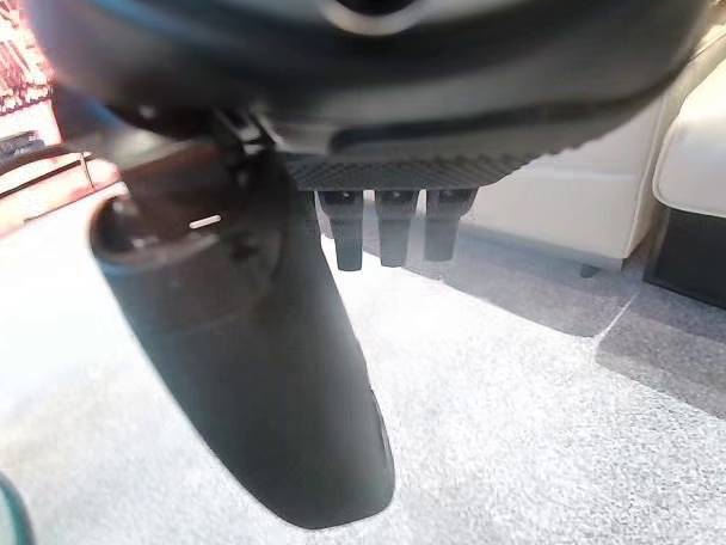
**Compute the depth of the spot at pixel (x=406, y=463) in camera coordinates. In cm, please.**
~48.2 cm

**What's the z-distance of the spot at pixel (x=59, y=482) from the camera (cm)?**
~61.4 cm

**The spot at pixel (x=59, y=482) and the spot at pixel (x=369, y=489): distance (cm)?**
~80.0 cm

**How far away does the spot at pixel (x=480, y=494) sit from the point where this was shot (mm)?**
~430 mm

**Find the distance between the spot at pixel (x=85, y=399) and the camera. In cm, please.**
~77.6 cm

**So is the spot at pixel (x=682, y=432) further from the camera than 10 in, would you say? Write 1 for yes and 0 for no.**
1

